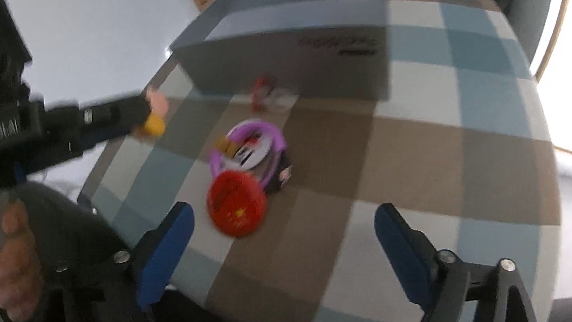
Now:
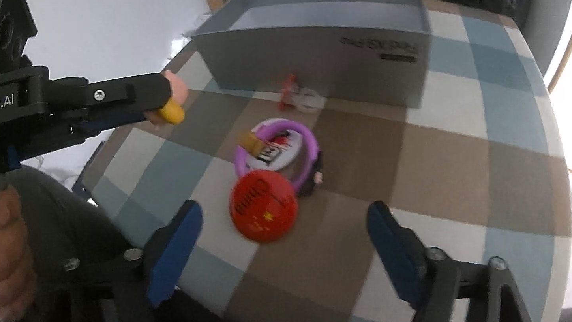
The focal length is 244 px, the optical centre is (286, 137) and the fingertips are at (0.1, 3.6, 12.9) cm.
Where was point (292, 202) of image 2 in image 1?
[261, 198]
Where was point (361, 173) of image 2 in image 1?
[328, 168]
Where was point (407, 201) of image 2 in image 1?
[375, 193]
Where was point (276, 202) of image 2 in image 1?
[247, 199]
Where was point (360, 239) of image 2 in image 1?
[327, 232]
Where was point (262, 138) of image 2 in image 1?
[236, 139]
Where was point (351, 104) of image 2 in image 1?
[321, 101]
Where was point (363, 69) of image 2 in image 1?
[326, 66]
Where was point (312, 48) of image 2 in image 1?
[276, 51]
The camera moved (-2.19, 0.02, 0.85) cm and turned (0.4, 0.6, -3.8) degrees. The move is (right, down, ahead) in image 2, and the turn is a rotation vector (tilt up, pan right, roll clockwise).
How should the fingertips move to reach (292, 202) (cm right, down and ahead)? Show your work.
Same point in image 1: (261, 198)
Lens distortion: small
Without the rotation = (261, 198) rotated by (-0.4, -0.6, 3.8) degrees = (254, 198)
Disparity in x = 254 - 292 = -38 px
Pixels from centre = 254 - 286 = -32 px
Depth = (focal length × move right - pixels from centre × move ahead) / disparity = (244 × (-2.19) - (-32) × 0.85) / (-38) = (-534.36 - (-27.2)) / (-38) = -507.16 / (-38) = 13.3 cm
Right of the camera = (x - centre x) × depth / focal length = (292 - 286) × 13.3 / 244 = 0.3 cm
Down from the camera = (y - centre y) × depth / focal length = (202 - 137) × 13.3 / 244 = 3.5 cm
Offset = (right, down, depth) - fingertips = (0.3, 3.5, 13.3) - (0.1, 3.6, 12.9) = (0.2, -0.1, 0.4) cm
Between the fingers? yes
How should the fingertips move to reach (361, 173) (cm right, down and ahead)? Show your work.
Same point in image 1: (328, 168)
Lens distortion: small
Without the rotation = (328, 168) rotated by (-0.4, -0.6, 3.8) degrees = (323, 172)
Disparity in x = 323 - 361 = -38 px
Pixels from centre = 323 - 286 = 37 px
Depth = (focal length × move right - pixels from centre × move ahead) / disparity = (244 × (-2.19) - 37 × 0.85) / (-38) = (-534.36 - 31.45) / (-38) = -565.81 / (-38) = 14.9 cm
Right of the camera ≈ 4.7 cm
Down from the camera ≈ 2.3 cm
Offset = (right, down, depth) - fingertips = (4.7, 2.3, 14.9) - (0.1, 3.6, 12.9) = (4.6, -1.3, 2.0) cm
Between the fingers? no
